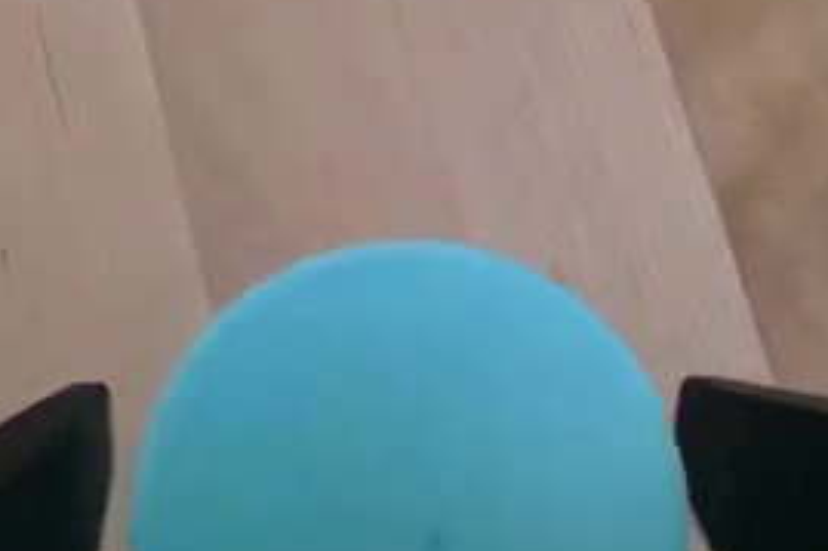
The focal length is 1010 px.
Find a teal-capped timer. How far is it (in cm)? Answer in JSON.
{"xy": [410, 497], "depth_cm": 7.8}
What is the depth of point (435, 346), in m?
0.08
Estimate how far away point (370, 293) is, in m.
0.08
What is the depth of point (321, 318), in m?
0.08
